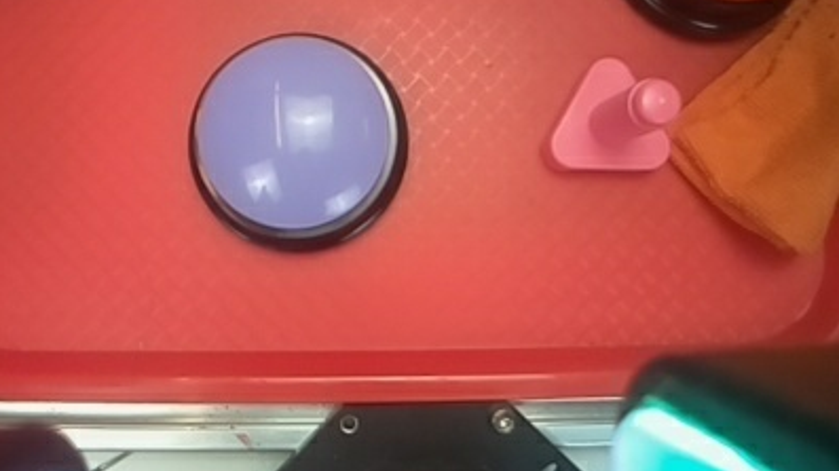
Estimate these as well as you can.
Suppose a robot drags the orange cloth at (835, 115) a little to the left. Relative to the image, is that toward the centre or away from the centre? Answer in JSON.
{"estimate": "toward the centre"}

For the part of the orange cloth at (835, 115) to be deleted by the crop, which half of the frame should be trimmed off, left or right? Answer in JSON.
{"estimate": "right"}

